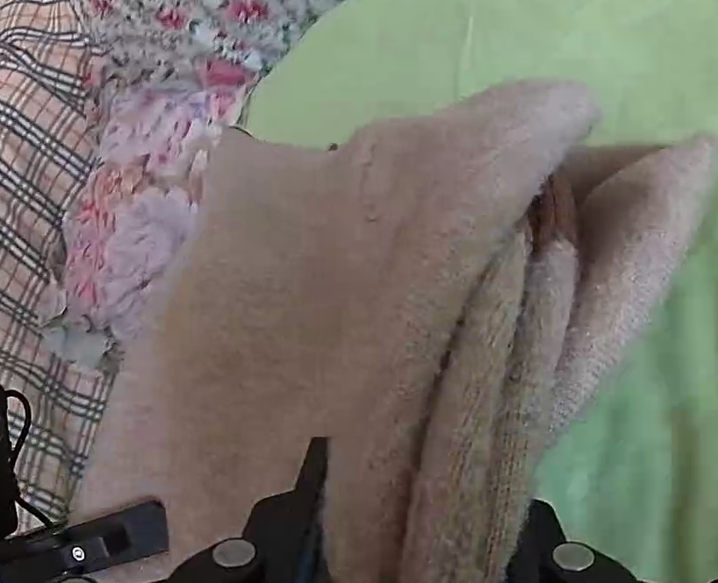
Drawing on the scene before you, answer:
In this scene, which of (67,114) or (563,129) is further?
(67,114)

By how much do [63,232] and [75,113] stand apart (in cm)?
16.6

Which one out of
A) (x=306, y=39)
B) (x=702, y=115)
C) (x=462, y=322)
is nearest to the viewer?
(x=462, y=322)

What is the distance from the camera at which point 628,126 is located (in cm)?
18.4

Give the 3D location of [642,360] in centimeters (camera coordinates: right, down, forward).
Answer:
(8.2, 1.9, 14.3)

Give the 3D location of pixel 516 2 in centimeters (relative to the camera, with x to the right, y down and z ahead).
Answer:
(8.1, -15.6, 25.5)

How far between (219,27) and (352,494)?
57.8 cm

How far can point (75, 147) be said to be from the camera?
670mm

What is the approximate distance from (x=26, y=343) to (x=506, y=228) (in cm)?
69.6

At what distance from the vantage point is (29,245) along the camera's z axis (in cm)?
64.7

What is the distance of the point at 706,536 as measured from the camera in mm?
102

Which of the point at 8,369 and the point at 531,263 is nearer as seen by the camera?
the point at 531,263

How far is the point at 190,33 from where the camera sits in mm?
568

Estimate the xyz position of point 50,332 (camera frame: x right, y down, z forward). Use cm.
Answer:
(-41.9, 4.9, 65.6)

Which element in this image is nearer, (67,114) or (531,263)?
(531,263)

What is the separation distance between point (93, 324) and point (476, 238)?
2.187ft

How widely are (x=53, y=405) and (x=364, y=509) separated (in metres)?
0.673

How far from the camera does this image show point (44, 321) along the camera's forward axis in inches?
25.67

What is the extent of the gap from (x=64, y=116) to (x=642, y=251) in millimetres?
751

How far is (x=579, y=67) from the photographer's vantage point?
0.211m

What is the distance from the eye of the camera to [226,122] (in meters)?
0.629

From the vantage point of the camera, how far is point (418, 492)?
3.49 inches

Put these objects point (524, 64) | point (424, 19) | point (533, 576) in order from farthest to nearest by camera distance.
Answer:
point (424, 19) → point (524, 64) → point (533, 576)
